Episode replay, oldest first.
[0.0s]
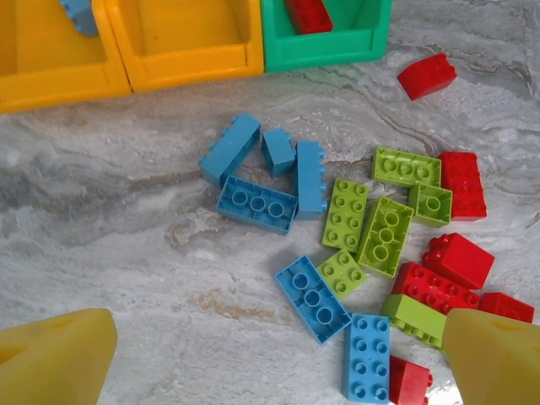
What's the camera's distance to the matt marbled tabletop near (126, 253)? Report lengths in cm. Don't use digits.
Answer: twenty-eight centimetres
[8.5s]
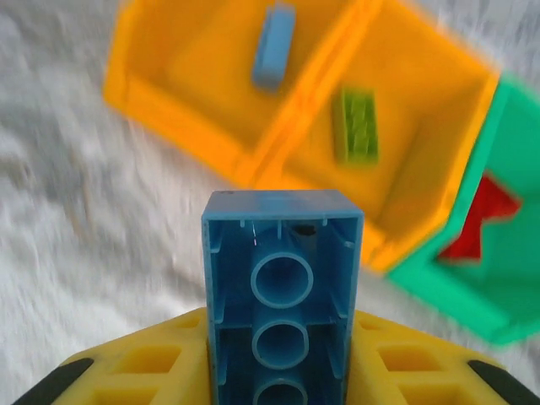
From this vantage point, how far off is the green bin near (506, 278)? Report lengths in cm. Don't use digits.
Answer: twenty-nine centimetres
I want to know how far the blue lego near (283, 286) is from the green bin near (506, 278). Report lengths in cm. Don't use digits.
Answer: twenty-nine centimetres
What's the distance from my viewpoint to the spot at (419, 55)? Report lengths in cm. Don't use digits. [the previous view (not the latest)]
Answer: thirty-seven centimetres
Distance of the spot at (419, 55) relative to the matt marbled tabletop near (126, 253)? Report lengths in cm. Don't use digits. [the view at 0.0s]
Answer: thirty-six centimetres
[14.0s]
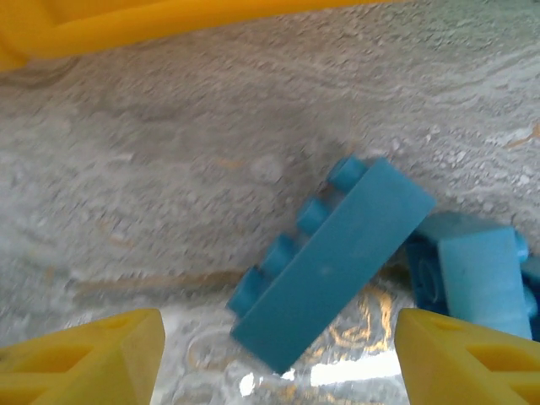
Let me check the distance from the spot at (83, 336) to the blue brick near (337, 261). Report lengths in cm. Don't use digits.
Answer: six centimetres
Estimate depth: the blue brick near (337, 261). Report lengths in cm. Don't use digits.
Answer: nine centimetres
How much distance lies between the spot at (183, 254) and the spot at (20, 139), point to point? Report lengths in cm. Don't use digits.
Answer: eight centimetres
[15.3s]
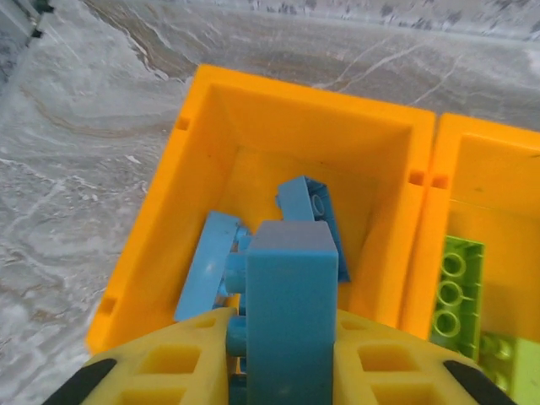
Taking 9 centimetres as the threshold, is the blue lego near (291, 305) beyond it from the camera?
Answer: no
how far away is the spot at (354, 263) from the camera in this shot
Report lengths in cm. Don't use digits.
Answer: twenty-one centimetres
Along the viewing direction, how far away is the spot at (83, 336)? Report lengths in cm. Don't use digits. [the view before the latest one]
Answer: seven centimetres
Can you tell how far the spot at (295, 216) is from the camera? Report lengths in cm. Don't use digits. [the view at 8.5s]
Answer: seven centimetres
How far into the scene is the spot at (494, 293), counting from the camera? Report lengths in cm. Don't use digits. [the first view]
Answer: twenty-eight centimetres
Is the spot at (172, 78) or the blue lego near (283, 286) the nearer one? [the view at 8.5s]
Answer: the blue lego near (283, 286)
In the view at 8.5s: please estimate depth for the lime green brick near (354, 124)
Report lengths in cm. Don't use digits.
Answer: twenty-eight centimetres
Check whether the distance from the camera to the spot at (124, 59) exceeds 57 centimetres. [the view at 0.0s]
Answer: no
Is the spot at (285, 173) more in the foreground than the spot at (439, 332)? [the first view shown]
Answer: no
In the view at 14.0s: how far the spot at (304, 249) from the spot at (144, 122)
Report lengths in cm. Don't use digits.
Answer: eight centimetres
